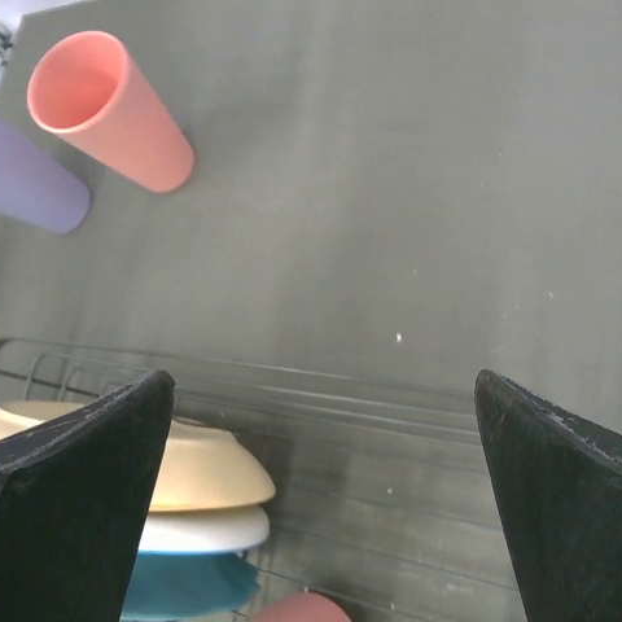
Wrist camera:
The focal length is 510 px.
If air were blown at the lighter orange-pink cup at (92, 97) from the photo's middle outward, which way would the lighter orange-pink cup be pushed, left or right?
left

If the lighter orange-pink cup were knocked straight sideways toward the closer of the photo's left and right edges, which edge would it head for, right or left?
left

